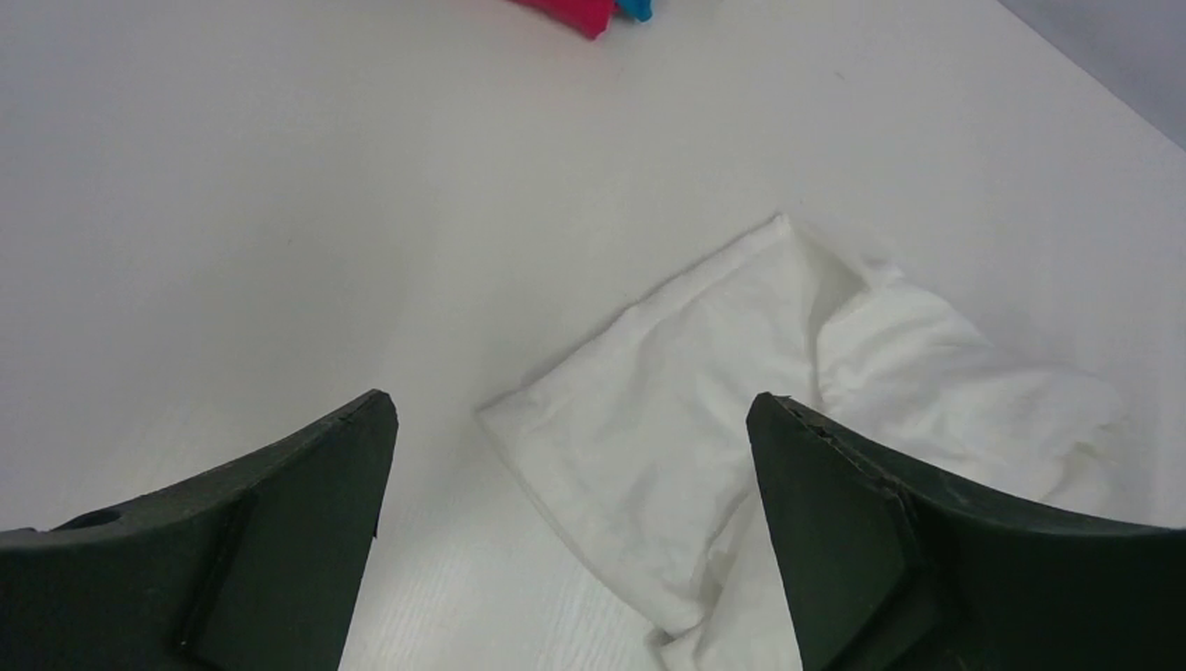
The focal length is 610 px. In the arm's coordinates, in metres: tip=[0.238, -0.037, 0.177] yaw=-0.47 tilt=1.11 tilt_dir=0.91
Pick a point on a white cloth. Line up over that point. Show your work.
White cloth: at (783, 320)
Spot straight below the gripper: (464, 434)
Gap right in the picture ≈ 0.198 m
Gap up in the picture ≈ 0.075 m
Picture right, in the arm's axes = (cos(yaw), sin(yaw)) = (cos(-0.47), sin(-0.47)) = (0.892, -0.453)
Picture up, in the arm's axes = (-sin(yaw), cos(yaw)) = (0.453, 0.892)
Move = gap right × picture right + gap up × picture up = 0.198 × (0.892, -0.453) + 0.075 × (0.453, 0.892) = (0.211, -0.023) m
Goal = tip + move = (0.238, -0.037) + (0.211, -0.023) = (0.449, -0.060) m
Length of the move = √(0.211² + (-0.023)²) = 0.212 m
Lined up before moving (within 0.02 m)? 0.212 ≥ 0.02, so no
